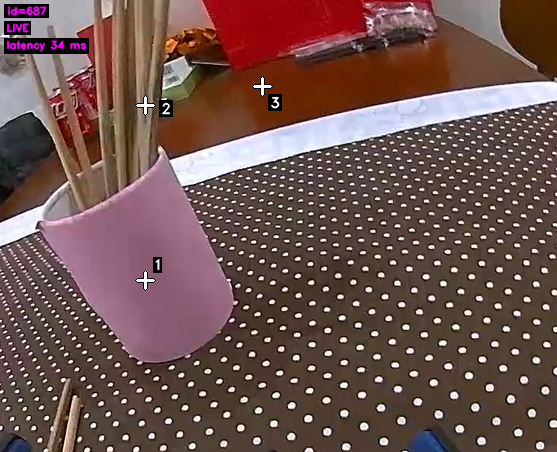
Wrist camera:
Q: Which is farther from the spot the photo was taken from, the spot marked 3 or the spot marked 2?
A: The spot marked 3.
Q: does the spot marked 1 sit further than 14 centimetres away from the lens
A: Yes.
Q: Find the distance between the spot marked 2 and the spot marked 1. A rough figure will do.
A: 10 centimetres.
